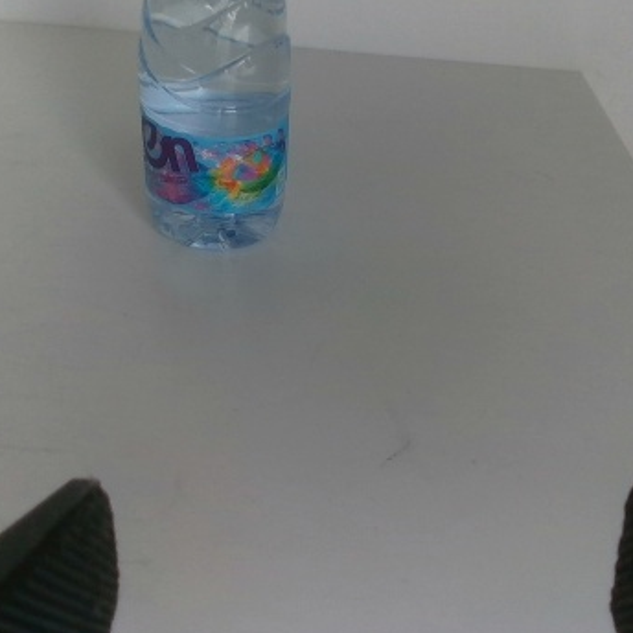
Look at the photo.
How far is the bottle at <214, 45> from the end of the gripper fingers? Round it. Spell it out.
Answer: twenty-five centimetres
